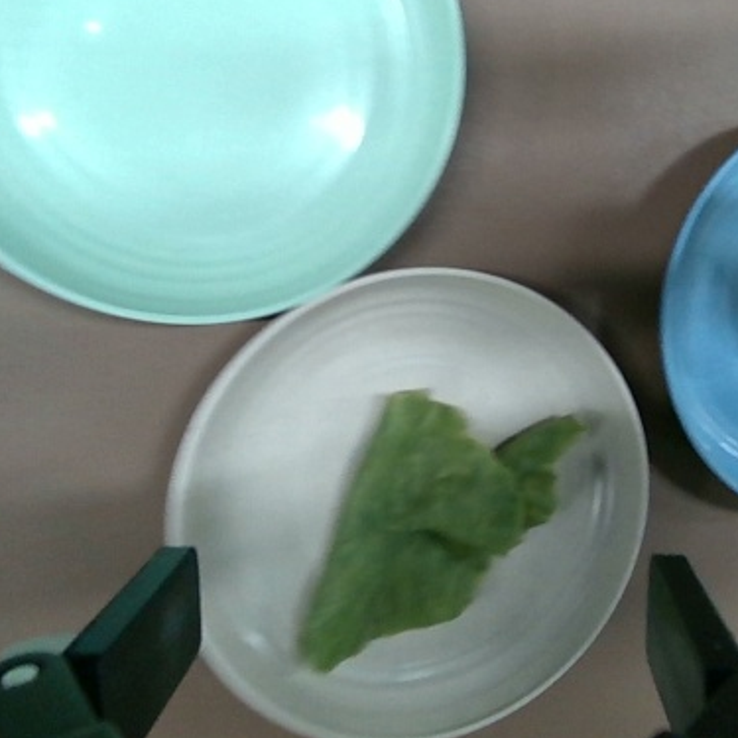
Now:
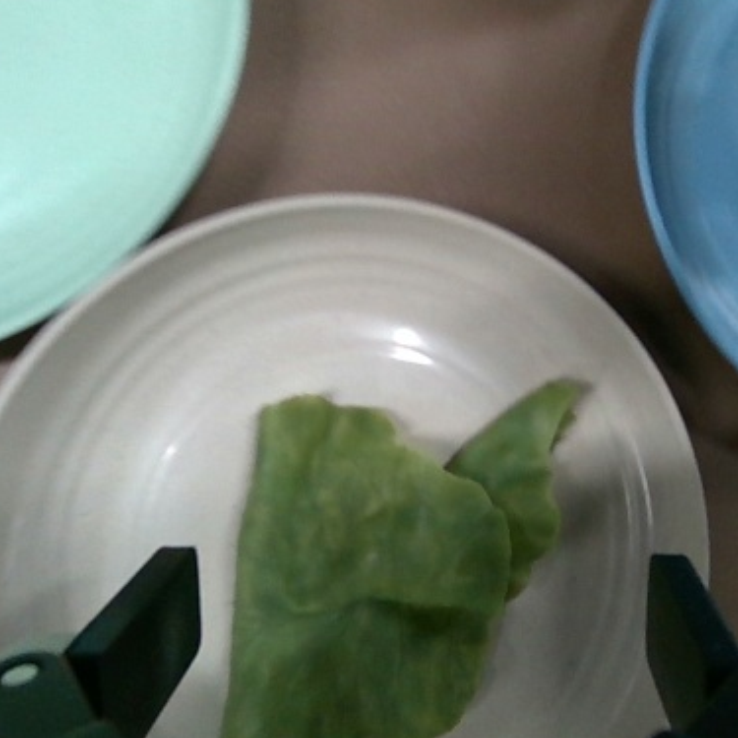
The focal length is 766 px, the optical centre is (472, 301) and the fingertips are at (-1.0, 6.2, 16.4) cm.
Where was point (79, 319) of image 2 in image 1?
[297, 318]
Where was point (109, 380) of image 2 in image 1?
[297, 354]
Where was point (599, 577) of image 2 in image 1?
[564, 545]
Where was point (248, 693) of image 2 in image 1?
[342, 572]
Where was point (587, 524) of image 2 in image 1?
[566, 510]
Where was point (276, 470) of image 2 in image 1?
[392, 436]
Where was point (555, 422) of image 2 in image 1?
[567, 442]
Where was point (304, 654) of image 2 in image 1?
[383, 555]
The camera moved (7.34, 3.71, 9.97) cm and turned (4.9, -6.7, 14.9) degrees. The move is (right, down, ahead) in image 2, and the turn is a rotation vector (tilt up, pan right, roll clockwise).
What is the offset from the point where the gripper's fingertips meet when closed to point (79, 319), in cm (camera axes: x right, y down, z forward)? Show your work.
In image 1: (297, 318)
Lens distortion: small
Corrected for the turn = (297, 318) rotated by (-4.9, 6.7, -14.9) degrees = (406, 415)
Disparity in x = 406 - 79 = 327 px
Pixels from centre = 406 - 472 = -66 px
Depth = (focal length · move right - pixels from centre · move ahead) / disparity = (766 · 7.34 - (-66) · 9.97) / 327 = (5622.44 - (-658.02)) / 327 = 6280.46 / 327 = 19.2 cm
Right of the camera = (x - centre x) · depth / focal length = (79 - 472) · 19.2 / 766 = -9.9 cm
Down from the camera = (y - centre y) · depth / focal length = (319 - 301) · 19.2 / 766 = 0.5 cm
Offset = (right, down, depth) - fingertips = (-9.9, 0.5, 19.2) - (-1.0, 6.2, 16.4) = (-8.9, -5.7, 2.8) cm
Between the fingers? no
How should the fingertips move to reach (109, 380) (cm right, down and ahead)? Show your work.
In image 1: (297, 354)
Lens distortion: small
Corrected for the turn = (297, 354) rotated by (-4.9, 6.7, -14.9) degrees = (414, 450)
Disparity in x = 414 - 109 = 305 px
Pixels from centre = 414 - 472 = -58 px
Depth = (focal length · move right - pixels from centre · move ahead) / disparity = (766 · 7.34 - (-58) · 9.97) / 305 = (5622.44 - (-578.26)) / 305 = 6200.7 / 305 = 20.3 cm
Right of the camera = (x - centre x) · depth / focal length = (109 - 472) · 20.3 / 766 = -9.6 cm
Down from the camera = (y - centre y) · depth / focal length = (380 - 301) · 20.3 / 766 = 2.1 cm
Offset = (right, down, depth) - fingertips = (-9.6, 2.1, 20.3) - (-1.0, 6.2, 16.4) = (-8.6, -4.1, 3.9) cm
Between the fingers? no
